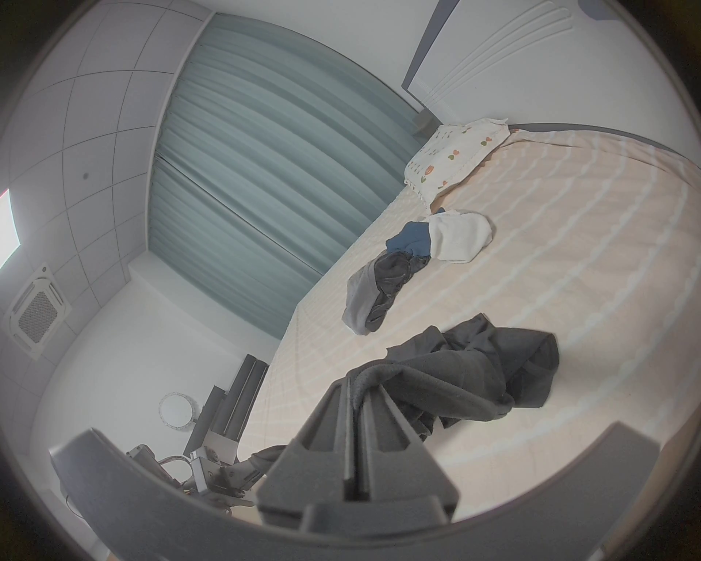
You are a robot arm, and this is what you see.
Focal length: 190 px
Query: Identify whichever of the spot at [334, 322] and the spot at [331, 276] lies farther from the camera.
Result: the spot at [331, 276]
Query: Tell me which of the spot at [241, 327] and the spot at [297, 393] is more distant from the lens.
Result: the spot at [241, 327]
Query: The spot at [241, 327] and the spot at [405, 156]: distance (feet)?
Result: 10.0 feet
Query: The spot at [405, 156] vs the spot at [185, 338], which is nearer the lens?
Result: the spot at [405, 156]
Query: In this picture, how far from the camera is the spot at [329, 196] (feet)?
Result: 5.1 feet
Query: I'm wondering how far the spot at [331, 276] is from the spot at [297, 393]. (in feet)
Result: 2.8 feet
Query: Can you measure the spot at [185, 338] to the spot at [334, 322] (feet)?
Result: 9.5 feet
